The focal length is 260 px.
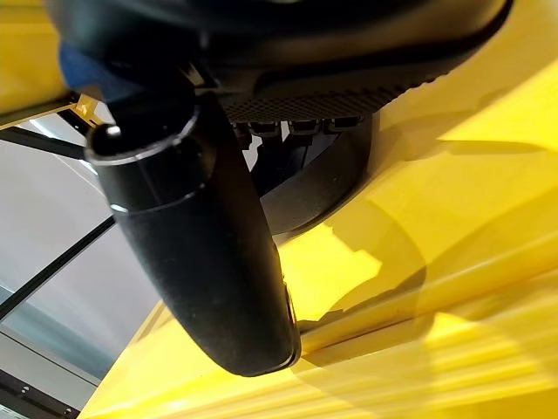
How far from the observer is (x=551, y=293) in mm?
61

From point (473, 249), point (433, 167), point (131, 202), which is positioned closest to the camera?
point (131, 202)

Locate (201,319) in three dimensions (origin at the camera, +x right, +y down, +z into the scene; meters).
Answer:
(-0.020, 0.026, 0.067)

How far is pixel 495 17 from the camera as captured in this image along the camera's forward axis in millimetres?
47

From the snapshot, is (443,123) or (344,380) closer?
(344,380)

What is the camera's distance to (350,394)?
0.085m

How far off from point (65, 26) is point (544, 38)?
193 mm

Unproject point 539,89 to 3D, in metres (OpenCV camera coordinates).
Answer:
(0.103, -0.051, 0.102)

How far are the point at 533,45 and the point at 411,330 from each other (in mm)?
155

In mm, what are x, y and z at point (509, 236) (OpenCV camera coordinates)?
(61, 5, 69)

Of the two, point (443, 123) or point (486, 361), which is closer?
point (486, 361)

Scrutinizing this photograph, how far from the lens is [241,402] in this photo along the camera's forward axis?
4.37 inches

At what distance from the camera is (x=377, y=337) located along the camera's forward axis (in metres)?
0.081

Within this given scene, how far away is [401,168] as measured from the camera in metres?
0.128

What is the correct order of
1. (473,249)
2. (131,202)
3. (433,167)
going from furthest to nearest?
(433,167)
(473,249)
(131,202)

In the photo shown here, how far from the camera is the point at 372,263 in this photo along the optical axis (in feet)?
0.324

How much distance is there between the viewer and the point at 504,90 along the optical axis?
0.116 metres

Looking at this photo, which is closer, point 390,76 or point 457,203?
point 390,76

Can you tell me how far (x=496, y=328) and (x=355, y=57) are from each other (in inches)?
2.81

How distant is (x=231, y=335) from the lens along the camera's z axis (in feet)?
0.234

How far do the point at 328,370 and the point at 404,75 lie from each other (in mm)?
89

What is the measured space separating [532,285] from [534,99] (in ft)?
0.263

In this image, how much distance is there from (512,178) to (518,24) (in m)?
0.142
